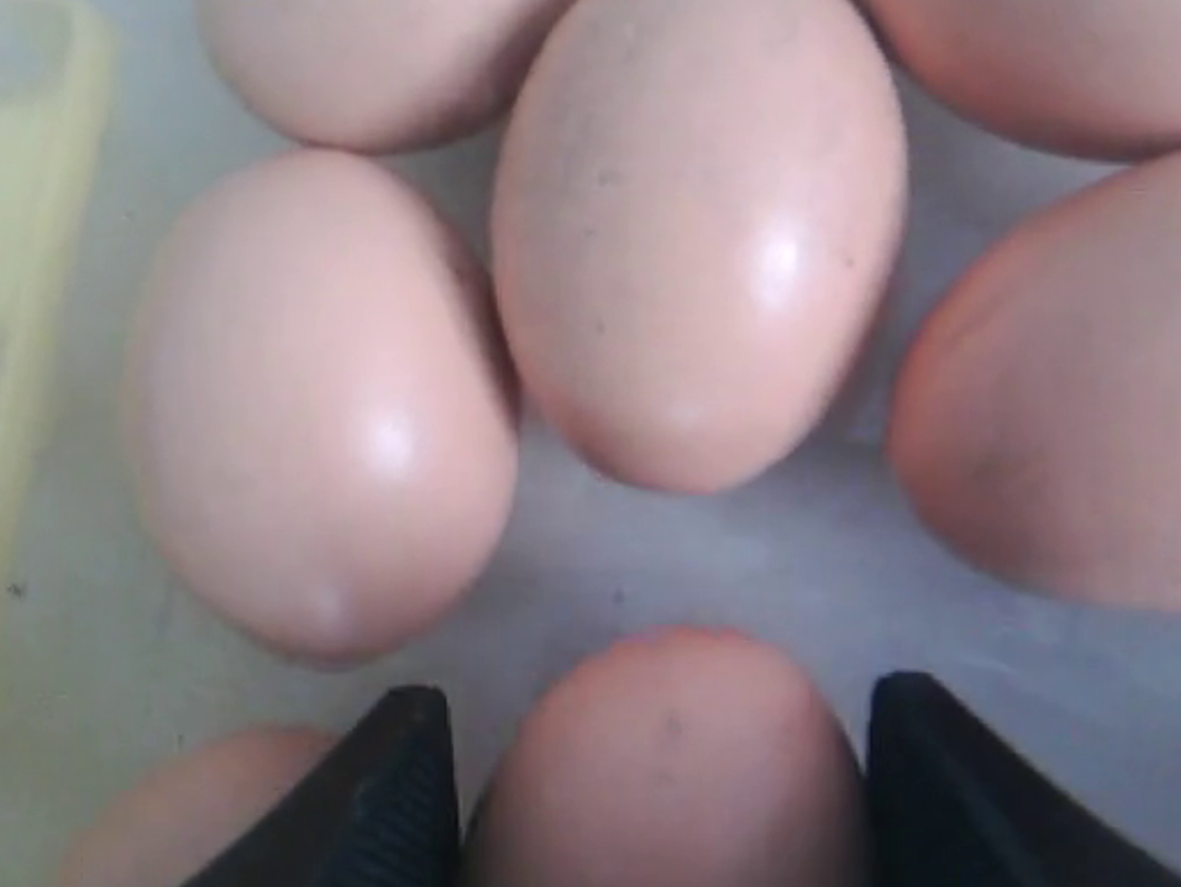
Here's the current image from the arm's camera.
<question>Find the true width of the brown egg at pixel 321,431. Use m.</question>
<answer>Roughly 0.038 metres.</answer>
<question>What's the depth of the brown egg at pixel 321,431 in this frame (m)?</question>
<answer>Roughly 0.110 metres.</answer>
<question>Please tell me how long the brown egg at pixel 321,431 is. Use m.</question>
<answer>Roughly 0.054 metres.</answer>
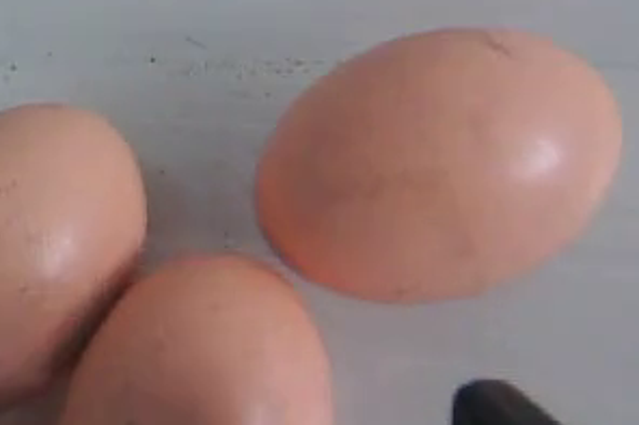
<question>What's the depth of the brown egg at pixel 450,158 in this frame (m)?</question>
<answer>Roughly 0.154 metres.</answer>
